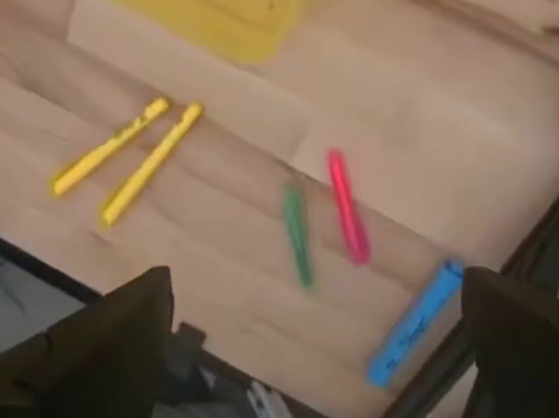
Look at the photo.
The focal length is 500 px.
- Cropping slivers off the image's lower edge, which object is lost sooner, the light blue marker at <406, 333> or the pink marker at <355, 236>?
- The light blue marker.
- A guess about which side of the light blue marker at <406, 333> the green marker at <297, 225> is on turned out correct. Which side was guessed, right or left?
- Left.
- Turning the picture a quarter turn counterclockwise, is the green marker at <297, 225> then below or above the light blue marker at <406, 333>?
- Below.
